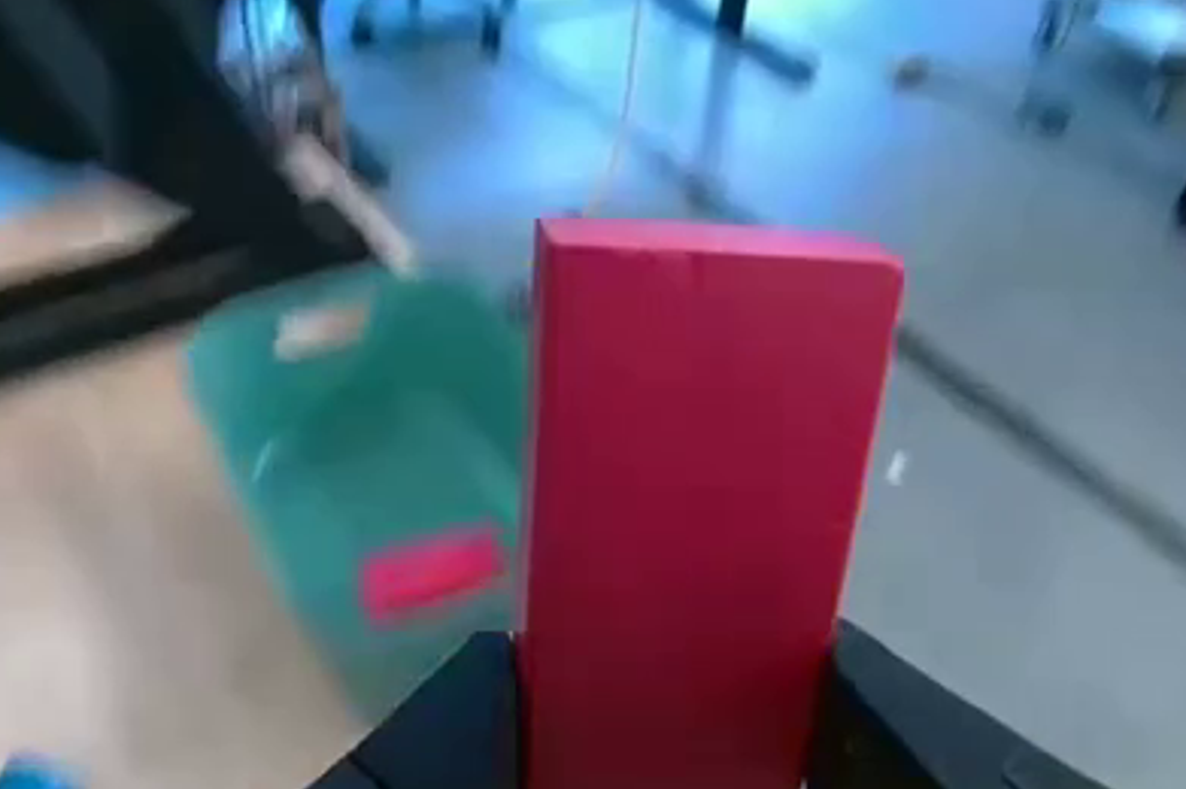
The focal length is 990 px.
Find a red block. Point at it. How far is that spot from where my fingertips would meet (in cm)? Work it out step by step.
Where the fingertips would meet: pixel (653, 668), depth: about 10.9 cm
Red block: pixel (711, 332), depth: about 8.1 cm
Ahead = object depth - fingertip depth = 8.1 - 10.9 = -2.8 cm
Right of the fingertips: about 0.2 cm
Down from the fingertips: about -3.2 cm
Straight-line distance = sqrt(ahead^2 + right^2 + down^2) = sqrt((-2.8)^2 + 0.2^2 + (-3.2)^2) = 4.3 cm
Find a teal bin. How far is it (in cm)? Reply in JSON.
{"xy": [368, 432], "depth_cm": 51.4}
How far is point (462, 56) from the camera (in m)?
2.990
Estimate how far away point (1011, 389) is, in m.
1.959
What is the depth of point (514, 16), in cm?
325.3
